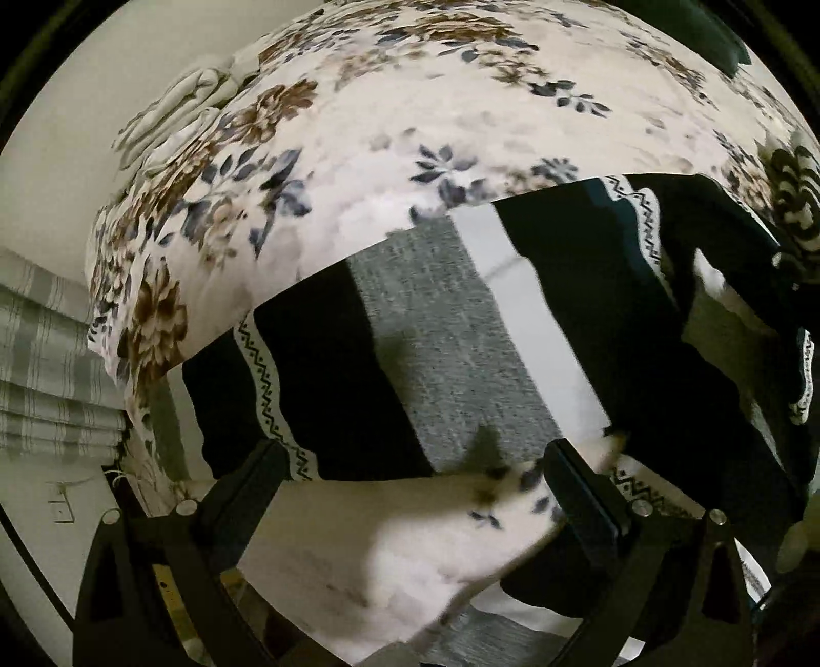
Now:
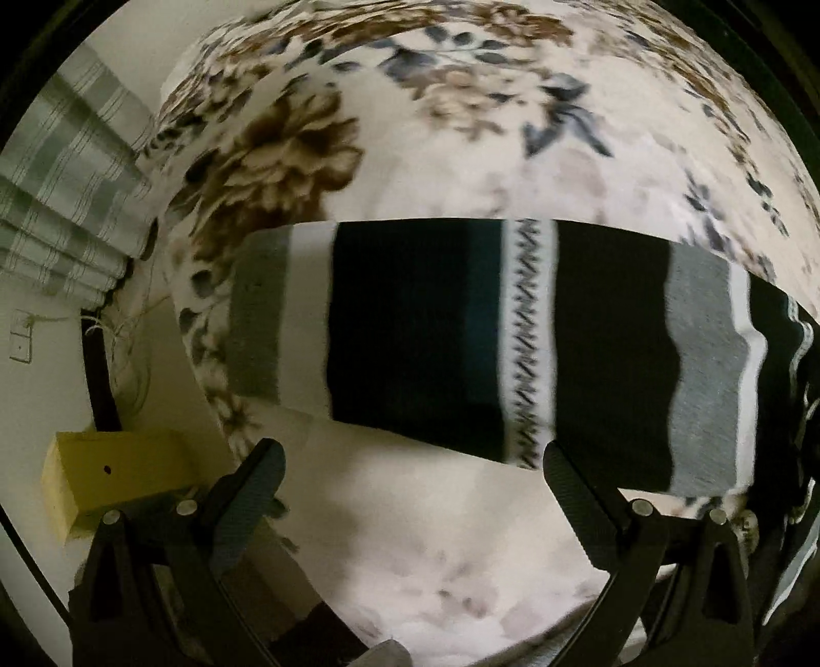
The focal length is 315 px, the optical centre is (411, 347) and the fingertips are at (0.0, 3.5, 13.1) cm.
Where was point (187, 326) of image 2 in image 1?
[150, 450]
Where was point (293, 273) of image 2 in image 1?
[175, 400]
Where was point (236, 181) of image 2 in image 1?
[143, 349]
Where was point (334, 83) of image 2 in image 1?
[164, 257]
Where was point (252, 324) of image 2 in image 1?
[165, 436]
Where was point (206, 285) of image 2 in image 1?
[149, 422]
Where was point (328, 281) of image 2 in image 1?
[190, 398]
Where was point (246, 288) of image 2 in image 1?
[157, 416]
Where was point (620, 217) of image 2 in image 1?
[313, 264]
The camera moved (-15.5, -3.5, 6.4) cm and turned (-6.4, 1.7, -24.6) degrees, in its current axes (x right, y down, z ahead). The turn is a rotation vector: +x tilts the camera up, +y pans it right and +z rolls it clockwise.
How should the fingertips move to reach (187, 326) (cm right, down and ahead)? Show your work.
In image 1: (150, 450)
Lens distortion: too large to triangulate
Estimated depth ≈ 18.0 cm
Right of the camera ≈ -15.8 cm
Down from the camera ≈ -1.5 cm
Offset = (right, down, depth) - fingertips = (-15.8, -1.5, 18.0) - (0.0, 3.5, 13.1) = (-15.8, -5.0, 4.9) cm
Is that point where the fingertips would close? no
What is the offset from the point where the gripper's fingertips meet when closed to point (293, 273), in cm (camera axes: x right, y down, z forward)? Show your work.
In image 1: (175, 400)
Lens distortion: too large to triangulate
Estimated depth ≈ 15.4 cm
Right of the camera ≈ -6.2 cm
Down from the camera ≈ -3.9 cm
Offset = (right, down, depth) - fingertips = (-6.2, -3.9, 15.4) - (0.0, 3.5, 13.1) = (-6.2, -7.4, 2.3) cm
Is that point where the fingertips would close? no
